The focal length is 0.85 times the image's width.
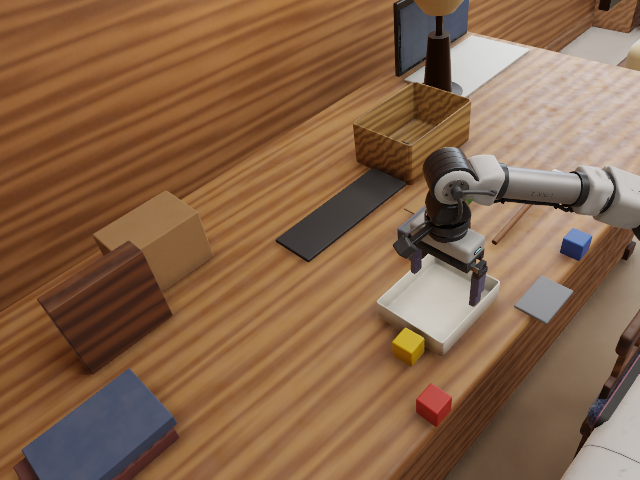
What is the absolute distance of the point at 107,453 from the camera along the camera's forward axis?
3.331 feet

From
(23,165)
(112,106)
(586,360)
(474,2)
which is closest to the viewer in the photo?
(23,165)

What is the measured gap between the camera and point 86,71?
1.51 m

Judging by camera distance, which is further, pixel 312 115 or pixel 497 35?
pixel 497 35

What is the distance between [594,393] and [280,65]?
5.174 feet

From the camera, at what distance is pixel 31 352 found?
130.2 centimetres

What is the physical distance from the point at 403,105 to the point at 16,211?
119.4 centimetres

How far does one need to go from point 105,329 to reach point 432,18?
157.7 cm

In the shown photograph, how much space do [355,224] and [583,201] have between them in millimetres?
737

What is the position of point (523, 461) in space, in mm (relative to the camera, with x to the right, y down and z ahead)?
(633, 689, 1706)

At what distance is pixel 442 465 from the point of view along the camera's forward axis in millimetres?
1596

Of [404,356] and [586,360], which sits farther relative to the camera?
[586,360]

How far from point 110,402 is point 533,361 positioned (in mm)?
1395

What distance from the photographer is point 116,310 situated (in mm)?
1201

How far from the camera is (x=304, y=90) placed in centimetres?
214.3

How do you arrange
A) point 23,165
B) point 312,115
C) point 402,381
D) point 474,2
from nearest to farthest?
point 402,381 < point 23,165 < point 312,115 < point 474,2

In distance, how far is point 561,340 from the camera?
6.585 feet

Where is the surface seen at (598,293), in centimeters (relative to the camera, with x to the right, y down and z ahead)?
(108.7, 20.9, 214.1)

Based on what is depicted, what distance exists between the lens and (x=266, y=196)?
1.64 m

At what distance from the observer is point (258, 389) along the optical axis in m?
1.15

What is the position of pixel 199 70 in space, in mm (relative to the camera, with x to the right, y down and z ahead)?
(-388, -546, 1769)

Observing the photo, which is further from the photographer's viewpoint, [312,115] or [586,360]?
[312,115]

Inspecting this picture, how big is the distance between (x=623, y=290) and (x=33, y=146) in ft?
6.94
